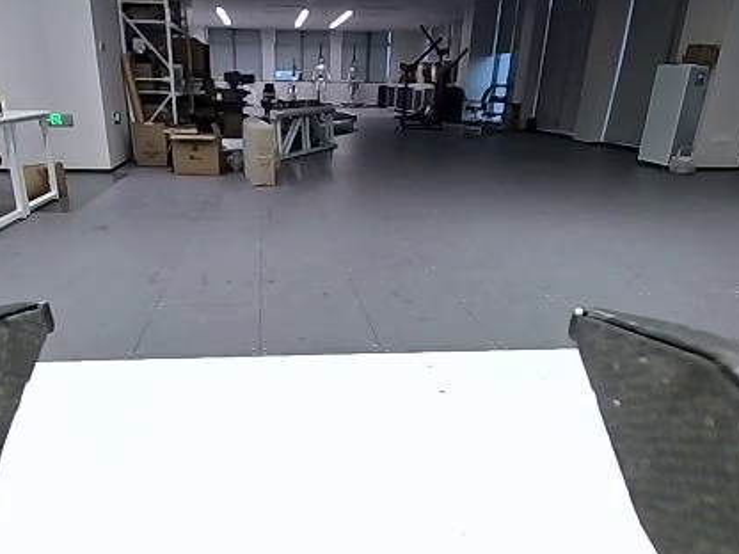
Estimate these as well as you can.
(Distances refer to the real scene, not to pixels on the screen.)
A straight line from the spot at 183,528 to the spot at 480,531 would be 20.0 centimeters long.
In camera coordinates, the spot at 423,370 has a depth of 56.0 centimeters.
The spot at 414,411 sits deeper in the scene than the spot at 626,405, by 40.8 centimeters.
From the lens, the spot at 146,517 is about 35.4 centimeters away.
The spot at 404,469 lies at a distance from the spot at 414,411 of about 8.0 centimeters.
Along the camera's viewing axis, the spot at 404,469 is 41.8 centimeters out.
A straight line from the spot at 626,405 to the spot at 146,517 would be 36.2 centimeters long.
